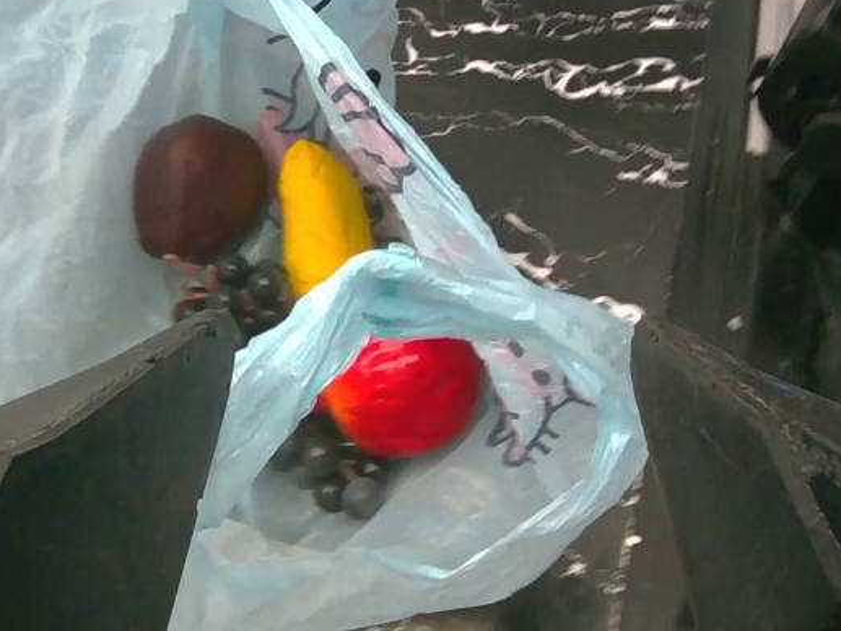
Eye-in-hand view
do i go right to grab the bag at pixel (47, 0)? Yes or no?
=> no
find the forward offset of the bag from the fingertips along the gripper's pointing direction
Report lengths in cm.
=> 13.7
